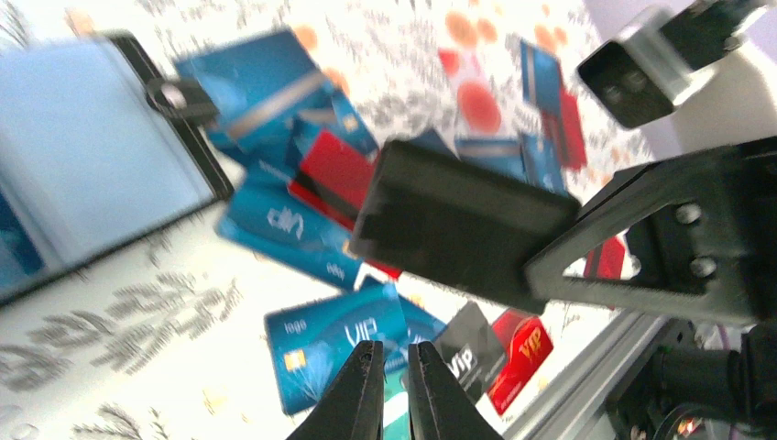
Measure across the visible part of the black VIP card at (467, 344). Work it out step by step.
True size: about 5.5 cm
Opposite edges: (451, 320), (493, 381)
Apparent size = sqrt((493 - 451)^2 + (381 - 320)^2) = 74 px
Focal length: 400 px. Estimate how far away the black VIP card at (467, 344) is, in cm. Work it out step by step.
Depth = focal length * true size / apparent size = 400 * 5.5 / 74 = 29.7 cm
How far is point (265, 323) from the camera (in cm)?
21.2
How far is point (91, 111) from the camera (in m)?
0.186
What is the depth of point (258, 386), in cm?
20.2
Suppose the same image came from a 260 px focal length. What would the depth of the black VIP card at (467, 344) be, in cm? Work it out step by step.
Depth = focal length * true size / apparent size = 260 * 5.5 / 74 = 19.3 cm
